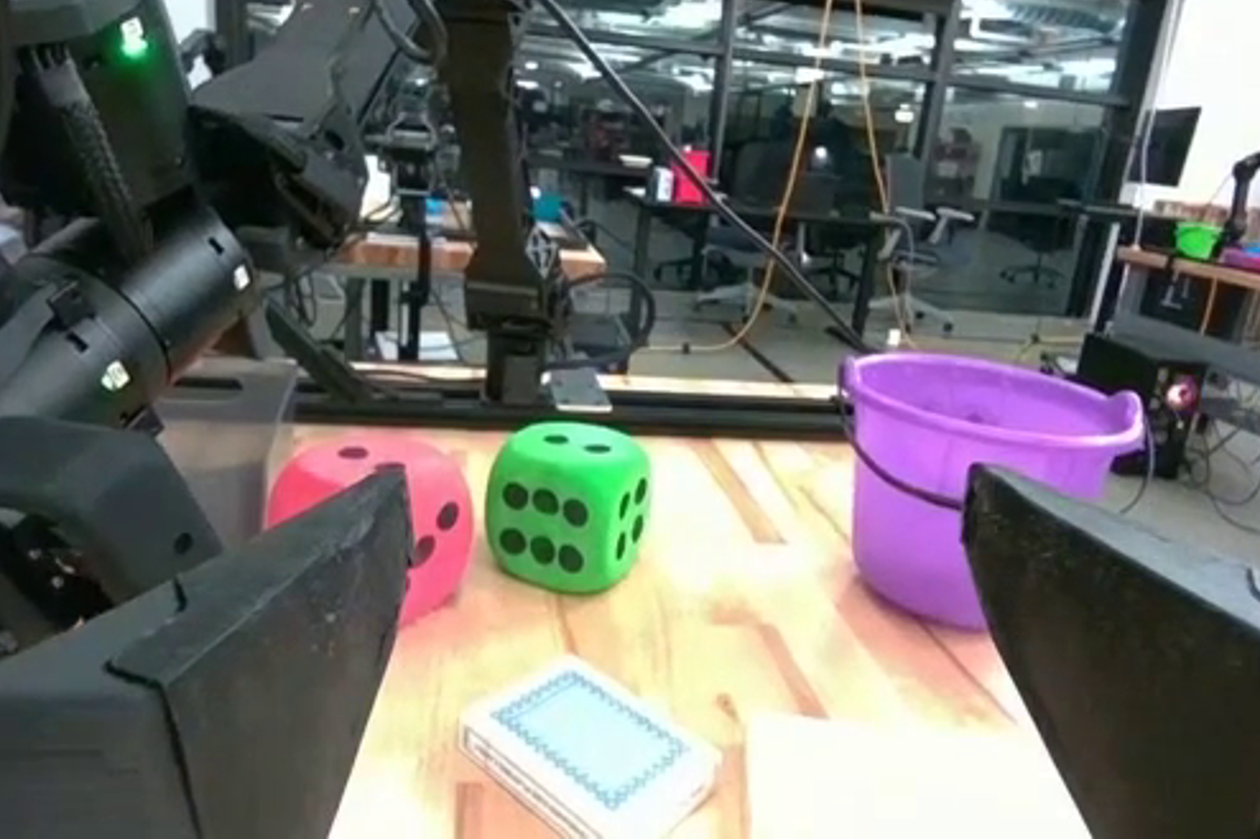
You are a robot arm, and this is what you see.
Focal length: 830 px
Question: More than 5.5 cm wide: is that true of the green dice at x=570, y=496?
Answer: Yes.

